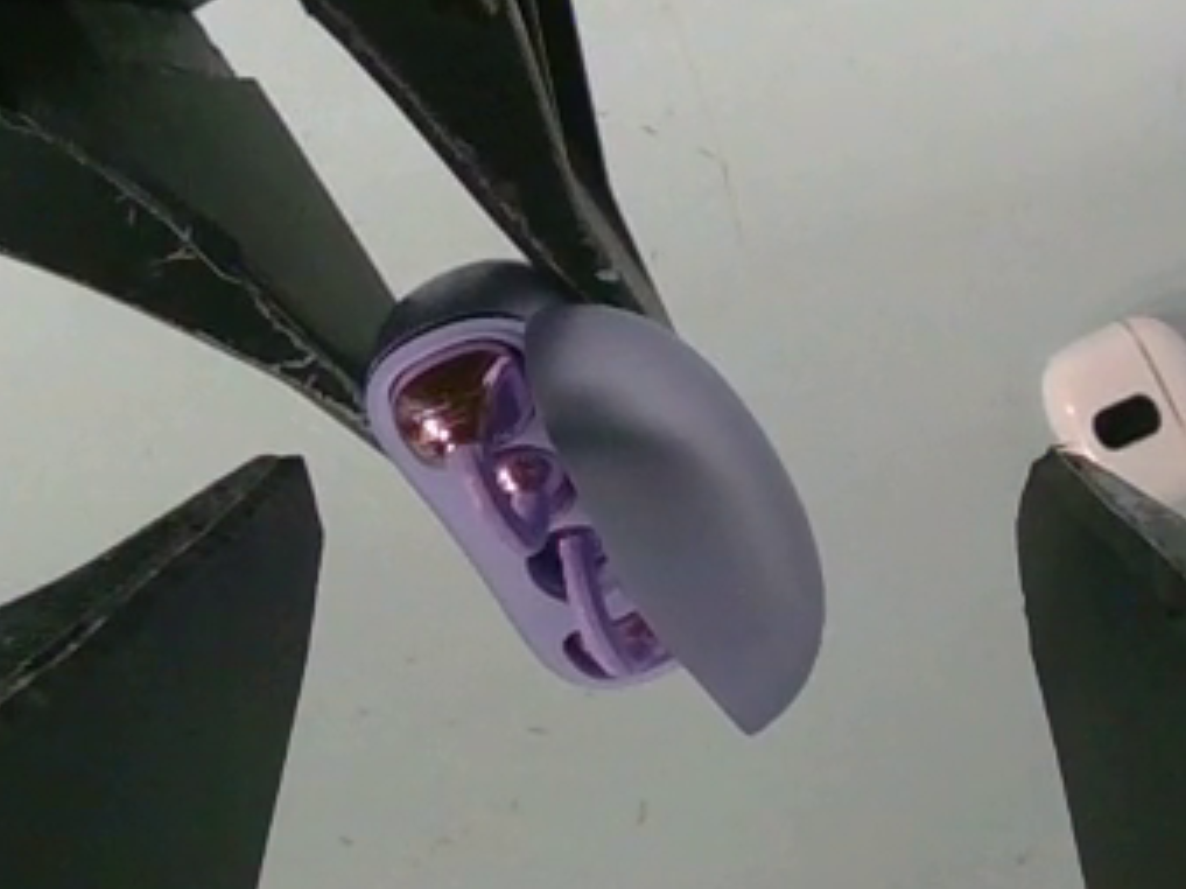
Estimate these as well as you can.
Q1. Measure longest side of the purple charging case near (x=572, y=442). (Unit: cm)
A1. 6.8 centimeters

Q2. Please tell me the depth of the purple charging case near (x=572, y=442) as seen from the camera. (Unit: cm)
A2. 16.9 centimeters

